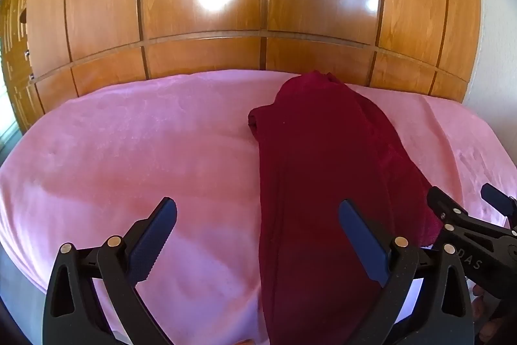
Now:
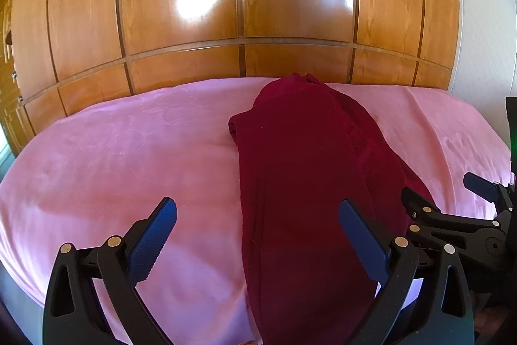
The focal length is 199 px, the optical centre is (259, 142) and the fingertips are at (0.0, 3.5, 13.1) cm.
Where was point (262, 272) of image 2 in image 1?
[280, 271]
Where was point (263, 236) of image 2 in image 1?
[283, 234]
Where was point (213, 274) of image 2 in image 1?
[224, 270]
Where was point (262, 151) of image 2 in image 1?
[285, 146]
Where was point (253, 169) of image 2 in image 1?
[276, 164]
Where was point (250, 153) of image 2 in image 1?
[270, 148]
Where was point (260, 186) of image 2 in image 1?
[283, 182]
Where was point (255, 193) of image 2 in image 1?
[277, 189]
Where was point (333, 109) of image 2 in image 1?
[354, 110]
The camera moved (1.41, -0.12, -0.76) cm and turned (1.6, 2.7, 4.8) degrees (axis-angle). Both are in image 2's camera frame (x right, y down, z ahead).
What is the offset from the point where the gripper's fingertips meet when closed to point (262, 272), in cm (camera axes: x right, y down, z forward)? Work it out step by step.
Same point in image 1: (280, 271)
Lens distortion: too large to triangulate
Depth ≈ 13.6 cm
Right of the camera ≈ 0.3 cm
Down from the camera ≈ 10.5 cm
From the fingertips = (right, down, depth) - fingertips = (0.3, 10.5, 13.6) - (0.0, 3.5, 13.1) = (0.3, 7.0, 0.5) cm
Between the fingers? no
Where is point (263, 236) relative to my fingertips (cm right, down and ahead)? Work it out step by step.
Same point in image 1: (283, 234)
Lens distortion: too large to triangulate
Depth ≈ 16.0 cm
Right of the camera ≈ 0.3 cm
Down from the camera ≈ 8.2 cm
From the fingertips = (right, down, depth) - fingertips = (0.3, 8.2, 16.0) - (0.0, 3.5, 13.1) = (0.3, 4.7, 2.9) cm
Between the fingers? no
